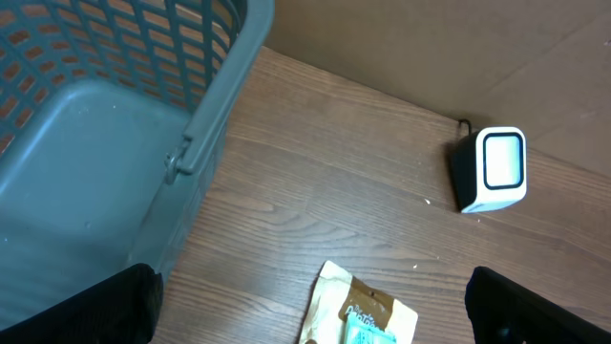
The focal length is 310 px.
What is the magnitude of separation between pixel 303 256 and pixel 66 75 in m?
0.394

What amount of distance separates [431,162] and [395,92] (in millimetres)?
139

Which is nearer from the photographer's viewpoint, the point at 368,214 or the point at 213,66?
the point at 213,66

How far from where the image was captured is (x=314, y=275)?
1.428 ft

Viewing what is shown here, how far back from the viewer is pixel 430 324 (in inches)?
17.57

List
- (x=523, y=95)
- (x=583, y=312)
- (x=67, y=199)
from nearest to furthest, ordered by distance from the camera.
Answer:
(x=67, y=199) < (x=523, y=95) < (x=583, y=312)

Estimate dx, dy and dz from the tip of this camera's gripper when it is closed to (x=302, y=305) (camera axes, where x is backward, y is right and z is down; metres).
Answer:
(-0.325, -0.006, 0.146)

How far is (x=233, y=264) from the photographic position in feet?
1.374

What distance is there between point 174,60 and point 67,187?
0.218m

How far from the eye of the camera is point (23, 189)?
14.91 inches

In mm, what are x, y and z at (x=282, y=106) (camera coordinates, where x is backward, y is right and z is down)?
(-505, -41, -108)

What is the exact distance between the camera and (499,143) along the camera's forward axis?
1.509ft

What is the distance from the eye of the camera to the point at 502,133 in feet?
1.510

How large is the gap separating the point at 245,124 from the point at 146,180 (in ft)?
0.533

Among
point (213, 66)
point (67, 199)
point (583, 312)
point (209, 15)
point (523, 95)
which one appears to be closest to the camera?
point (209, 15)

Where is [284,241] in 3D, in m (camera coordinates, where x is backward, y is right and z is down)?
(-0.441, -0.032, 0.097)

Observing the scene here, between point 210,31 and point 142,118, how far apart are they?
217 millimetres

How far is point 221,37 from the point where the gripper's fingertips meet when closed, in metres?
0.251

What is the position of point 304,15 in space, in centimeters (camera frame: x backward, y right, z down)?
(-45.8, -0.5, -23.3)

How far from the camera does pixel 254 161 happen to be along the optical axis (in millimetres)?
468

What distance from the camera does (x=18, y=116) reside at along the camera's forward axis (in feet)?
1.206

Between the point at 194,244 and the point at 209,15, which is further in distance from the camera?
the point at 194,244

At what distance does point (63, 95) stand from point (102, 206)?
16.2cm

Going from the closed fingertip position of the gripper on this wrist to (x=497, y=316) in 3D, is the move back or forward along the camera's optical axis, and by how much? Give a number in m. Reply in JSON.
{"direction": "back", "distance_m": 0.019}

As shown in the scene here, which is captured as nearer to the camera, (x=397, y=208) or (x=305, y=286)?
(x=305, y=286)

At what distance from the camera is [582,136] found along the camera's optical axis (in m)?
0.513

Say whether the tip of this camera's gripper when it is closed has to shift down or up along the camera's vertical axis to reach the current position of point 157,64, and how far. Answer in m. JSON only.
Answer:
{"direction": "up", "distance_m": 0.157}
